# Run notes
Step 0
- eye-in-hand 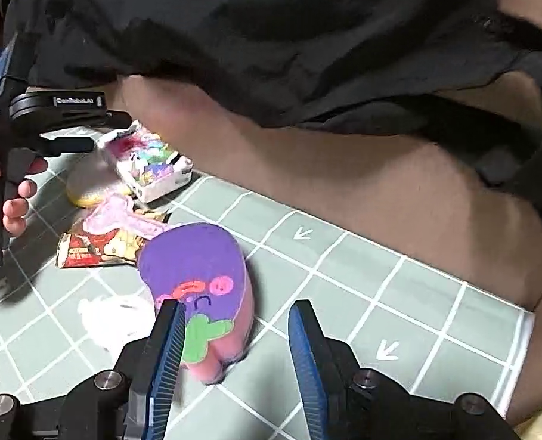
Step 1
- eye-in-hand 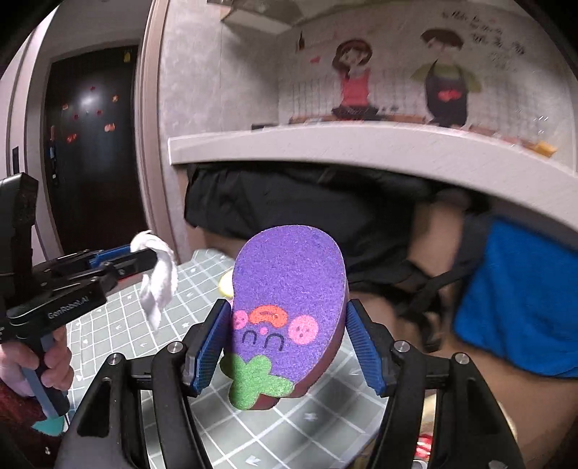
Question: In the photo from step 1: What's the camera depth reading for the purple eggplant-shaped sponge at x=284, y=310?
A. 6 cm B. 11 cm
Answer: B. 11 cm

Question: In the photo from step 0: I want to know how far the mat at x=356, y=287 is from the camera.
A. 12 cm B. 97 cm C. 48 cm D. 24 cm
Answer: D. 24 cm

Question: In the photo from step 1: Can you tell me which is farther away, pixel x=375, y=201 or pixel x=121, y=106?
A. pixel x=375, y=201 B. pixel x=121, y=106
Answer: B. pixel x=121, y=106

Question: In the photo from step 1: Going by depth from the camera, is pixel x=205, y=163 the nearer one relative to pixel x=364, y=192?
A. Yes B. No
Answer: B. No

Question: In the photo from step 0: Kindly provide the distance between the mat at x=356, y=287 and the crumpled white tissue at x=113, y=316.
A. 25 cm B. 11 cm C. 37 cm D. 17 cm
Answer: D. 17 cm

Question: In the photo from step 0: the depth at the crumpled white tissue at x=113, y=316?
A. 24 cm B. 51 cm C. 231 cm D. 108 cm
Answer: A. 24 cm

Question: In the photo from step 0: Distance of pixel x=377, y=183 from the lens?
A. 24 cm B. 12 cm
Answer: A. 24 cm

